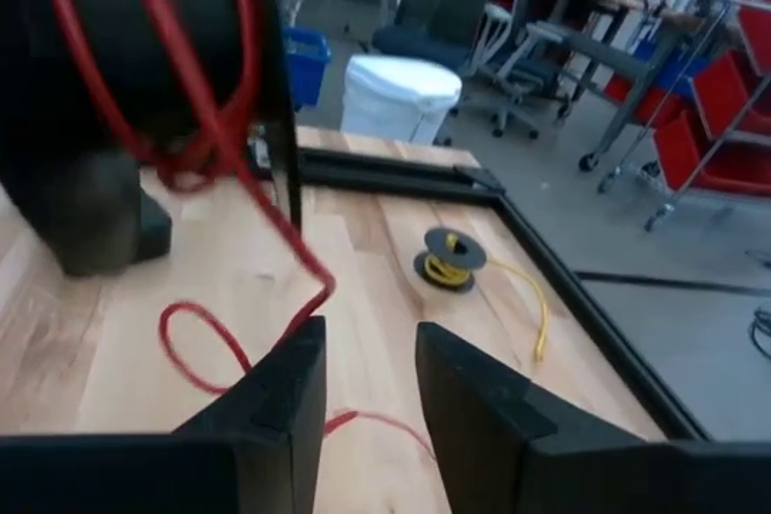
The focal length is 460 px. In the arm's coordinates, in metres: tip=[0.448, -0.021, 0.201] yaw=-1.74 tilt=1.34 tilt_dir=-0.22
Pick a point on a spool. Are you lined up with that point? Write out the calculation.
Spool: pixel (453, 256)
Spot straight below the gripper: below the picture
Gap right in the picture ≈ 0.145 m
Gap up in the picture ≈ 0.308 m
Picture right, in the arm's axes = (cos(yaw), sin(yaw)) = (cos(-1.74), sin(-1.74)) = (-0.168, -0.986)
Picture up, in the arm's axes = (-sin(yaw), cos(yaw)) = (0.986, -0.168)
Move = gap right × picture right + gap up × picture up = 0.145 × (-0.168, -0.986) + 0.308 × (0.986, -0.168) = (0.279, -0.195) m
Target = tip + move = (0.448, -0.021) + (0.279, -0.195) = (0.727, -0.216) m
Length of the move = √(0.279² + (-0.195)²) = 0.340 m
Lined up (within 0.02 m)? 0.340 ≥ 0.02, so no
